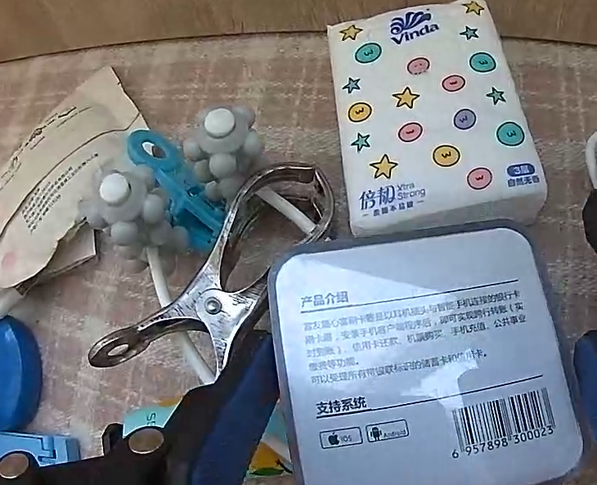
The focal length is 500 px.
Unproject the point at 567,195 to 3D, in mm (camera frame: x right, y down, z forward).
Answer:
(83, -14, 139)

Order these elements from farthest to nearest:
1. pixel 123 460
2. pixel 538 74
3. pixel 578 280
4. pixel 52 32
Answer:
pixel 52 32, pixel 538 74, pixel 578 280, pixel 123 460

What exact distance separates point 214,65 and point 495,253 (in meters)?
0.139

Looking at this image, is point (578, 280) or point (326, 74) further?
point (326, 74)

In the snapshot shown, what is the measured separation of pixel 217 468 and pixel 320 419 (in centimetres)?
3.0

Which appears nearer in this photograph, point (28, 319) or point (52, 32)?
point (28, 319)

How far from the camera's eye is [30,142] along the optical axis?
197 mm

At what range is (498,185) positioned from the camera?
0.120m

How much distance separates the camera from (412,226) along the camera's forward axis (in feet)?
0.422

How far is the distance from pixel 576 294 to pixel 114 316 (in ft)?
0.523

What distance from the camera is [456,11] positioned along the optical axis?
139 mm

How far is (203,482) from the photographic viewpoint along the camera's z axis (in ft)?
0.255

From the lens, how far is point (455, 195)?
123 millimetres

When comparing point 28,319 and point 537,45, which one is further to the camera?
point 28,319

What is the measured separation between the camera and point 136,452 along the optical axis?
0.080 meters

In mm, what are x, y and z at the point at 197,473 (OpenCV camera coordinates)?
(-19, 38, 77)

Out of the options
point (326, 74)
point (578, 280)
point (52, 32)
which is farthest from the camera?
point (52, 32)

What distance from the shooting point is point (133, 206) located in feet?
0.424

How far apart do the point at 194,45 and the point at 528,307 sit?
0.562 feet

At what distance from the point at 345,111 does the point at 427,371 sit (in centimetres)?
7.6

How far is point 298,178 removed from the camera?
14.4cm

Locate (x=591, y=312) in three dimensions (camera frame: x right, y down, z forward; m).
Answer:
(0.084, 0.022, 0.128)

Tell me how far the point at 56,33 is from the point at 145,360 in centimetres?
16.8
